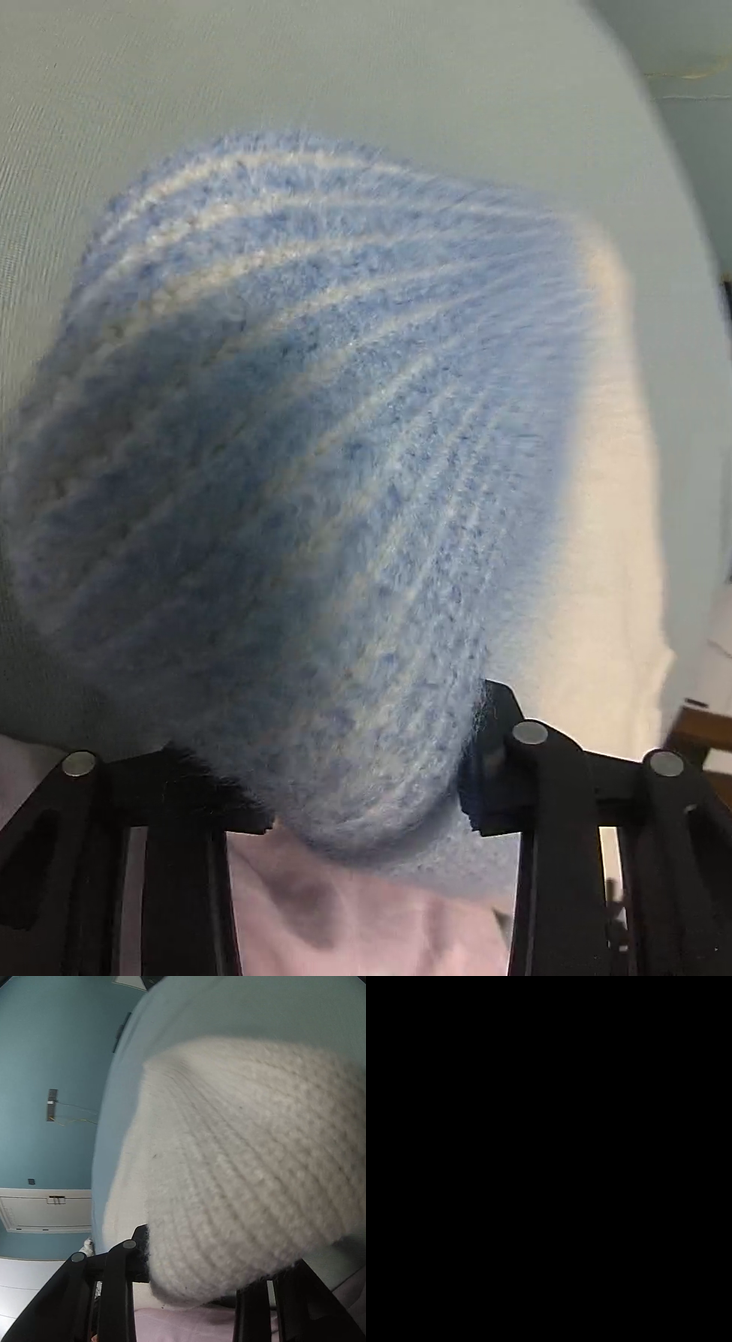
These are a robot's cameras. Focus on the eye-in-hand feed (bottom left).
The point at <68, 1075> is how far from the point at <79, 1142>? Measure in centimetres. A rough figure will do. 68
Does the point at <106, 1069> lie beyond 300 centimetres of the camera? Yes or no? No
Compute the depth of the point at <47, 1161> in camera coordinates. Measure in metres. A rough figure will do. 1.45
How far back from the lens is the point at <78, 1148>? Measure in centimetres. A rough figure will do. 154
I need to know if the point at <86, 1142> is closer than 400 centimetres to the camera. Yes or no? Yes
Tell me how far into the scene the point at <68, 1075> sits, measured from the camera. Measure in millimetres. 1139
